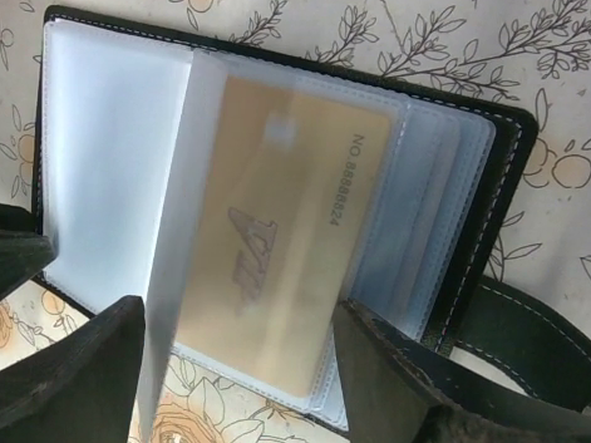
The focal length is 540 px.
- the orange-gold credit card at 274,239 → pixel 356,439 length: 62mm
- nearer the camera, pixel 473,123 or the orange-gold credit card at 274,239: pixel 473,123
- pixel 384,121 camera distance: 145mm
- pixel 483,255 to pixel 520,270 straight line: 10mm
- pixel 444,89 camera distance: 143mm
